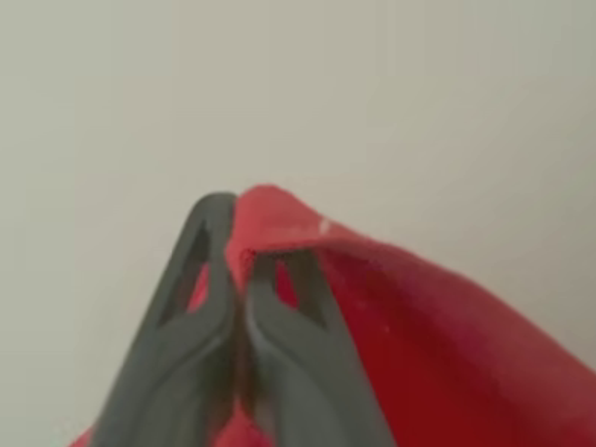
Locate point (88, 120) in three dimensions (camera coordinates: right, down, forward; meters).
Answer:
(-0.116, -0.057, 0.410)

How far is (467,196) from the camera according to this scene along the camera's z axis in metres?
0.315

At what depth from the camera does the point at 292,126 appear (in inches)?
14.36

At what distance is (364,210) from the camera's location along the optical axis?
0.338 metres

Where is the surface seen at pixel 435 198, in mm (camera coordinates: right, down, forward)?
(58, -11, 319)

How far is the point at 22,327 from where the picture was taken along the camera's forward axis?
484mm

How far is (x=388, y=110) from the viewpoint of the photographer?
31.8cm

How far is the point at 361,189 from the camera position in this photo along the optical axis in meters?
0.336

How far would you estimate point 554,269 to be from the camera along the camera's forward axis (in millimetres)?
322

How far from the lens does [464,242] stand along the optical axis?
0.326 meters

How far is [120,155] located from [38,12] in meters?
0.090

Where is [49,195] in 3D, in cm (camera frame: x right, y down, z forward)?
(-14.6, -1.6, 43.7)

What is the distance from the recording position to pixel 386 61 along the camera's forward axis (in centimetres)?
30.7
